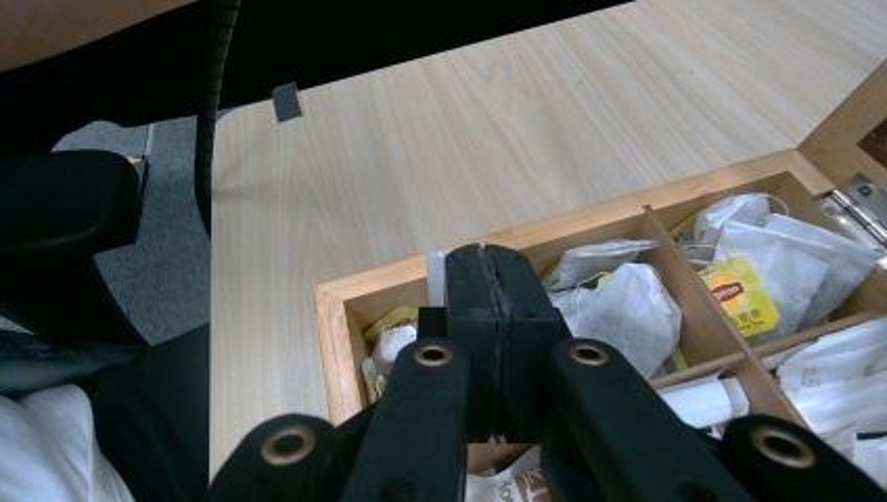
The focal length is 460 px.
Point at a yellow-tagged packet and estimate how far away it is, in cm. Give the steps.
Pixel: (731, 277)
Edge pixels: (722, 261), (760, 331)
Size in pixels = √((760 − 722)² + (331 − 261)²) = 80 px
Real size ≈ 3.1 cm
Distance from the camera = focal length × real size ÷ size in pixels = 460 × 3.1 ÷ 80 = 17.8 cm
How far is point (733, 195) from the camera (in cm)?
20.3
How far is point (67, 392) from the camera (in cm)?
29.5
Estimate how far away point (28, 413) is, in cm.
27.4
